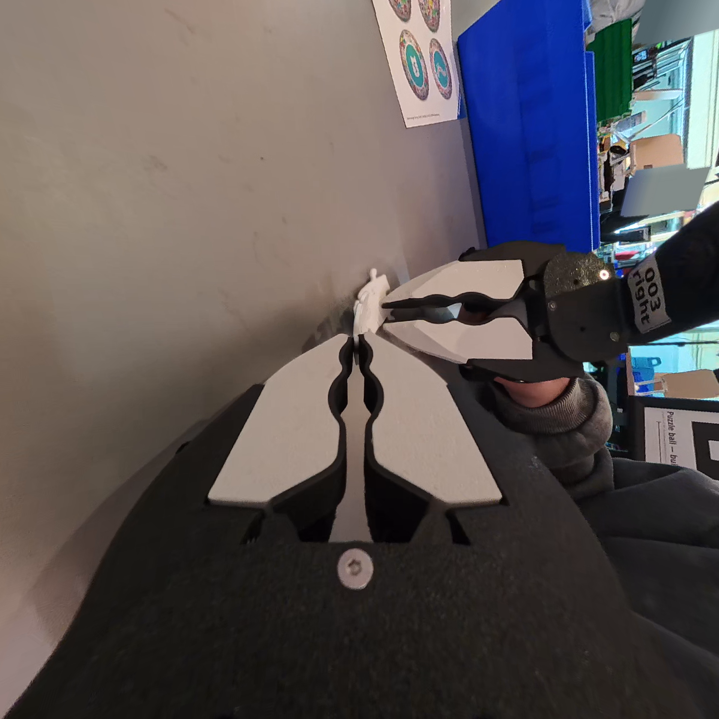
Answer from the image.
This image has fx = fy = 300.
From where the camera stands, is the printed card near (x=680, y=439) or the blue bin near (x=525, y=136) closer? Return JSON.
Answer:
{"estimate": "blue bin"}
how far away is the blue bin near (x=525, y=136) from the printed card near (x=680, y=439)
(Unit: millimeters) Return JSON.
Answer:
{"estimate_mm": 640}
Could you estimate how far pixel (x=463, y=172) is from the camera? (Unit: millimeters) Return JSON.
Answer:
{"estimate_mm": 319}
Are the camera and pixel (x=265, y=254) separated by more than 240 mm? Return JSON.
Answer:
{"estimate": false}
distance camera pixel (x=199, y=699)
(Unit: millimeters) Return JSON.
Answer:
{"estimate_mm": 37}
